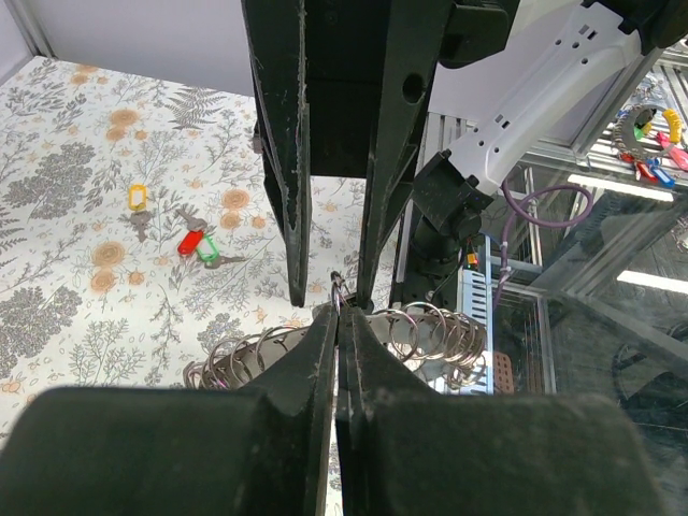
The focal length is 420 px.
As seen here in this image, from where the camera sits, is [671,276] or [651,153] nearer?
[671,276]

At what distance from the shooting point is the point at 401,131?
0.473 feet

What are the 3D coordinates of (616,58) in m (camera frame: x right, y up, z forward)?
(0.249, 0.189, 0.381)

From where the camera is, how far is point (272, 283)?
537 millimetres

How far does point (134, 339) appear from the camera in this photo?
47.7cm

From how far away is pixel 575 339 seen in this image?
536 millimetres

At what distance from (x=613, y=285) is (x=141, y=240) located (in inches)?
25.91

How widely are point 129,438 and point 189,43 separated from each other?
85.7 centimetres

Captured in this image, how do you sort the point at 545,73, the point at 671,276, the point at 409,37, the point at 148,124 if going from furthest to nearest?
the point at 148,124 > the point at 671,276 > the point at 545,73 > the point at 409,37

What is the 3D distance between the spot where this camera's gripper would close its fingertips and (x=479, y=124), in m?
0.382

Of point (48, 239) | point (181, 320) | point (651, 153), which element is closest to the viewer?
point (181, 320)

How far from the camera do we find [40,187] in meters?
0.587

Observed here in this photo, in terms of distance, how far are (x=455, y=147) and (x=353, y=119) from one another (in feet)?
1.095

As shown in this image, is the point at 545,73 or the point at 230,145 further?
the point at 230,145

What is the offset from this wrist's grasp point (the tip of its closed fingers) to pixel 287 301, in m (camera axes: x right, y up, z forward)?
(-0.070, -0.029, 0.375)

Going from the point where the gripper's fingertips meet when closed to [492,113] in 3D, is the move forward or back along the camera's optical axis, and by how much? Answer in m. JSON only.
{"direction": "forward", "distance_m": 0.298}

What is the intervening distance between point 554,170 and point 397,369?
760 mm

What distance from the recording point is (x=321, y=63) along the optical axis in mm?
150

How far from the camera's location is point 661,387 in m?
0.509

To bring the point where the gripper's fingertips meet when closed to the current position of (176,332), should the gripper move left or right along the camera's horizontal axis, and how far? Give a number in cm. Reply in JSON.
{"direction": "left", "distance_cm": 19.4}

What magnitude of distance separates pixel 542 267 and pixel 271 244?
1.267ft

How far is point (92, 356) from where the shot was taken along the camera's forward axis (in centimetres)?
46.1

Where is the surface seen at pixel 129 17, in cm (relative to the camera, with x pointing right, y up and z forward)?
(-37.9, 42.9, 72.1)

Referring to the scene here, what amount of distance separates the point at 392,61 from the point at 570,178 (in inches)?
27.61

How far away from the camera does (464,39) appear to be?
0.149 metres

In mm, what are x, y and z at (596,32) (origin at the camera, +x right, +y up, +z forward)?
(231, 214, 382)

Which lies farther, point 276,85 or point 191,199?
point 191,199
